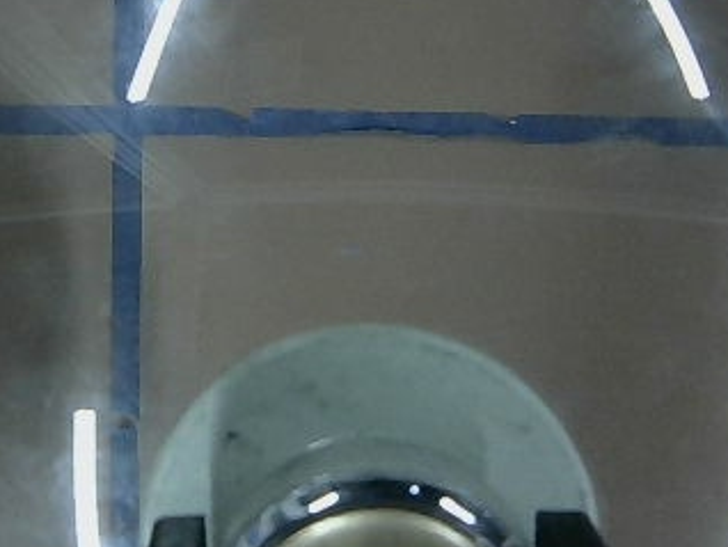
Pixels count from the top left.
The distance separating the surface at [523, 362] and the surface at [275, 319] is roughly 88mm.
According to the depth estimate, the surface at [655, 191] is 372mm from the camera.
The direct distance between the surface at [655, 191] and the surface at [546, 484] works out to 232mm.
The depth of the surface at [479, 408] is 160mm.
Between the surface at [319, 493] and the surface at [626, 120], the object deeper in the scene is the surface at [626, 120].
